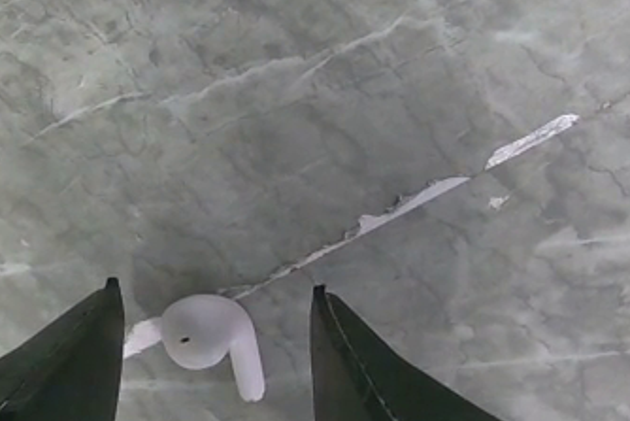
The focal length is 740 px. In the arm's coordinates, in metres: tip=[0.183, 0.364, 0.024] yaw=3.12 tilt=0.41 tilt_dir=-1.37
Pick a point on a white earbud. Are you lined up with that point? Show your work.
White earbud: pixel (206, 327)
Spot straight below the gripper: (215, 293)
Offset right in the image ≈ -0.002 m
Offset up in the image ≈ -0.005 m
Image right, in the arm's axes = (cos(yaw), sin(yaw)) = (cos(3.12), sin(3.12)) = (-1.000, 0.022)
Image up, in the arm's axes = (-sin(yaw), cos(yaw)) = (-0.022, -1.000)
Move = offset right * image right + offset up * image up = -0.002 * (-1.000, 0.022) + (-0.005) * (-0.022, -1.000) = (0.002, 0.005) m
Target = tip + move = (0.183, 0.364) + (0.002, 0.005) = (0.185, 0.369) m
Distance to move = sqrt(0.002^2 + 0.005^2) = 0.005 m
Lined up (within 0.02 m)? 0.005 < 0.02, so yes
